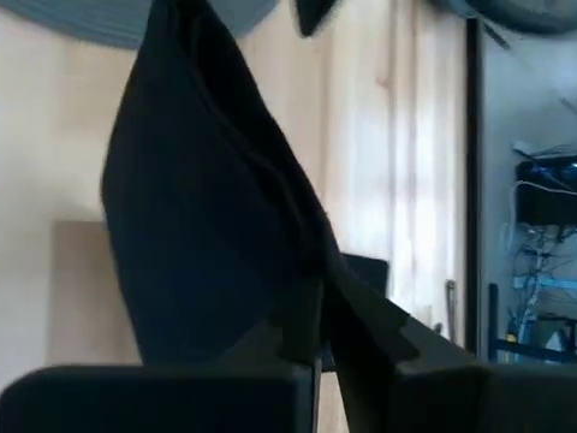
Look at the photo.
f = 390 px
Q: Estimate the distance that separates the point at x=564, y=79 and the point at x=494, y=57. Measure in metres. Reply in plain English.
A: About 1.51 m, straight-line.
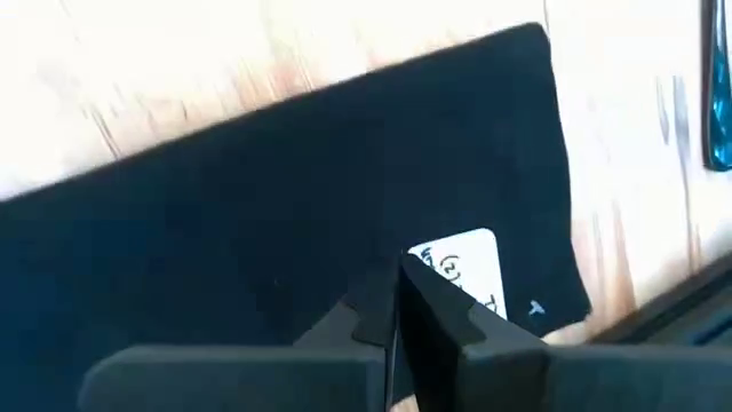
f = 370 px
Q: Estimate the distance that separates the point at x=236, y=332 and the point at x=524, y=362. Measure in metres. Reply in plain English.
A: About 0.11 m, straight-line.
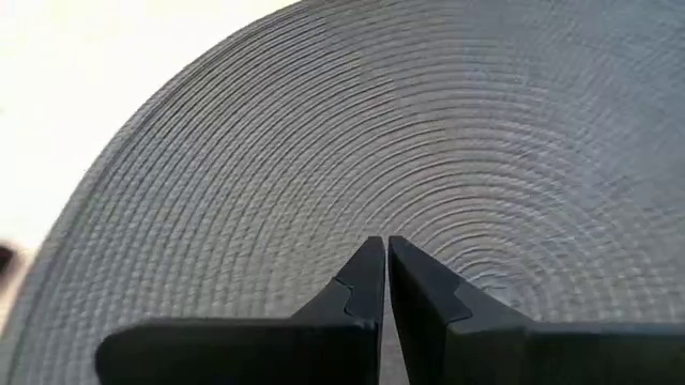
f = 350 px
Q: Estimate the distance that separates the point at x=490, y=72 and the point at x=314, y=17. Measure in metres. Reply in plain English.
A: About 0.10 m, straight-line.
